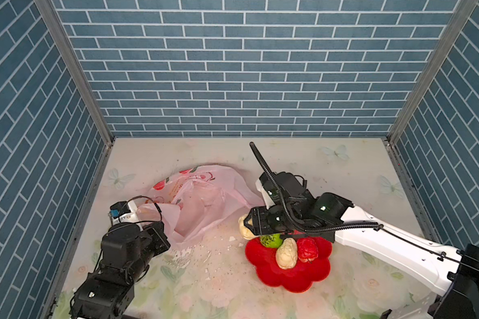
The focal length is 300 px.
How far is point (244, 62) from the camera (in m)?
1.00
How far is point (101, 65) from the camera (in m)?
1.01
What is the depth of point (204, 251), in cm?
92.4
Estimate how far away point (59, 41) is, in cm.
91.8
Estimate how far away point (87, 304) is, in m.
0.50
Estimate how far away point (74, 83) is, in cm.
103.1
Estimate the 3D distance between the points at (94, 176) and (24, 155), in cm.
39.0
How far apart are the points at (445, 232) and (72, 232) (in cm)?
123.3
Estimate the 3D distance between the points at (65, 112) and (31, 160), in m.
0.23
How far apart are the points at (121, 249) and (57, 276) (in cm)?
56.1
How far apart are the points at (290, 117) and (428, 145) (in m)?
0.50
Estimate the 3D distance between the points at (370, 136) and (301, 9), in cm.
63.9
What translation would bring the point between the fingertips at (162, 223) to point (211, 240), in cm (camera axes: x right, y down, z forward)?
10.5, 9.2, 18.7
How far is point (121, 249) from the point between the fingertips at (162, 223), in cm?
23.4
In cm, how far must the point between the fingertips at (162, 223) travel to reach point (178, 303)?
24.6
